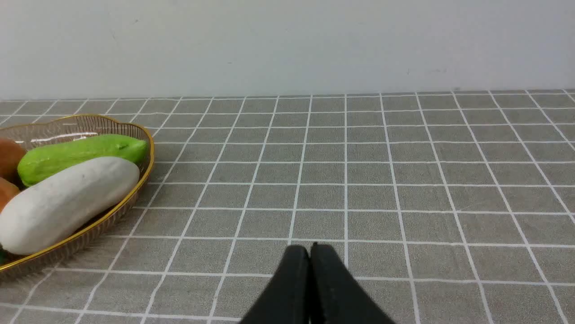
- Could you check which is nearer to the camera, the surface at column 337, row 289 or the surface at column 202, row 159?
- the surface at column 337, row 289
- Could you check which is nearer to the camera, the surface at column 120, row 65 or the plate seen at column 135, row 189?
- the plate seen at column 135, row 189
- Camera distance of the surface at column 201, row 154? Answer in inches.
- 18.4 inches
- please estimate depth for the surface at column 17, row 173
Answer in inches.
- 15.7 inches
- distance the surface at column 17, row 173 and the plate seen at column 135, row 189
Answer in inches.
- 5.3 inches
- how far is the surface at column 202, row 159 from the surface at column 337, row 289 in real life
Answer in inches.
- 15.3 inches
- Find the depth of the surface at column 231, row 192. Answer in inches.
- 15.9 inches
